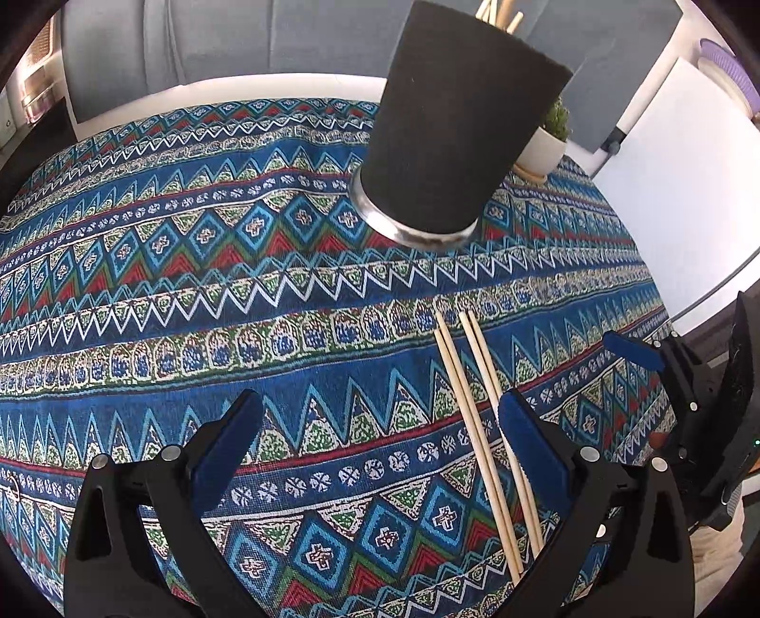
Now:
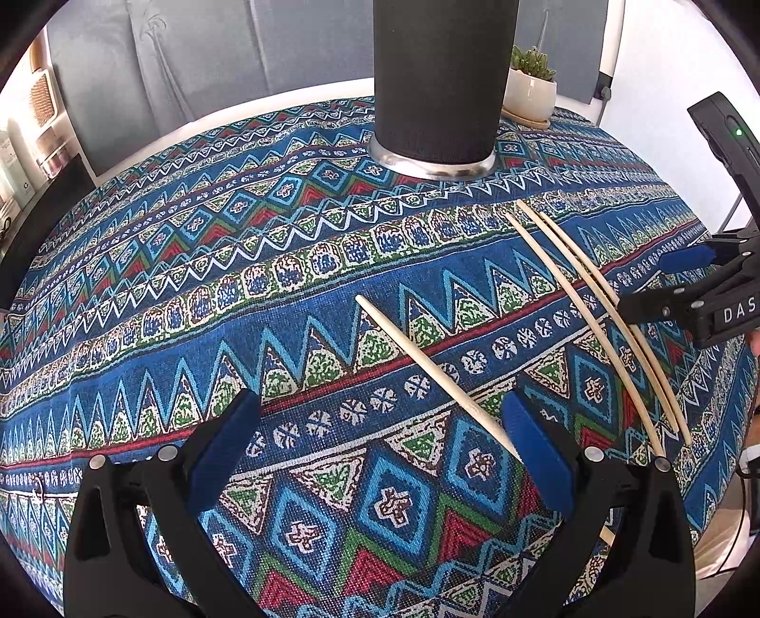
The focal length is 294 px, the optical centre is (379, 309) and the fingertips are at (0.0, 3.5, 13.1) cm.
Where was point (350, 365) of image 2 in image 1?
[297, 449]
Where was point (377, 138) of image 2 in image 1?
[362, 179]
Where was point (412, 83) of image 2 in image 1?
[417, 143]
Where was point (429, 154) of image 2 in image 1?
[409, 220]
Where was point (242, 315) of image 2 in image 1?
[206, 384]
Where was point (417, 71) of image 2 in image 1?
[424, 133]
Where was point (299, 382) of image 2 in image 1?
[253, 456]
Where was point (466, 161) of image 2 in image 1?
[445, 231]
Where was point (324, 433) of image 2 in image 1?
[272, 500]
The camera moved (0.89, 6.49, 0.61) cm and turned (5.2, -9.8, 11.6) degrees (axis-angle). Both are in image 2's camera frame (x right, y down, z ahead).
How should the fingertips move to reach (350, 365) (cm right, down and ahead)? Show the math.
Same point in image 1: (297, 449)
Lens distortion: too large to triangulate
Depth ≈ 12.6 cm
Right of the camera = (x − centre x) × depth / focal length = (350 − 379) × 12.6 / 294 = -1.2 cm
Down from the camera = (y − centre y) × depth / focal length = (365 − 309) × 12.6 / 294 = 2.4 cm
Offset = (right, down, depth) − fingertips = (-1.2, 2.4, 12.6) − (0.0, 3.5, 13.1) = (-1.2, -1.1, -0.5) cm
Between the fingers? maybe
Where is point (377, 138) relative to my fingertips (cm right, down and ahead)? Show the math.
Same point in image 1: (362, 179)
Lens distortion: too large to triangulate
Depth ≈ 21.8 cm
Right of the camera ≈ -0.2 cm
Down from the camera ≈ -14.5 cm
Offset = (right, down, depth) − fingertips = (-0.2, -14.5, 21.8) − (0.0, 3.5, 13.1) = (-0.2, -18.0, 8.7) cm
Between the fingers? no
